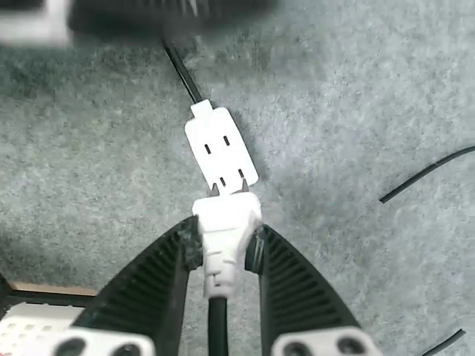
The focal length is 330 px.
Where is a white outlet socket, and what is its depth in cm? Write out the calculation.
Location: (220, 152)
Opposite edges: (194, 157), (241, 136)
Span in pixels = sqrt((241 - 194)^2 + (157 - 136)^2) = 51 px
True span ≈ 2.9 cm
Distance = focal length * true span / span in pixels = 330 * 2.9 / 51 = 18.8 cm
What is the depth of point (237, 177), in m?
0.20
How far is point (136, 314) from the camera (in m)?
0.08
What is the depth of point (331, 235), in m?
0.23
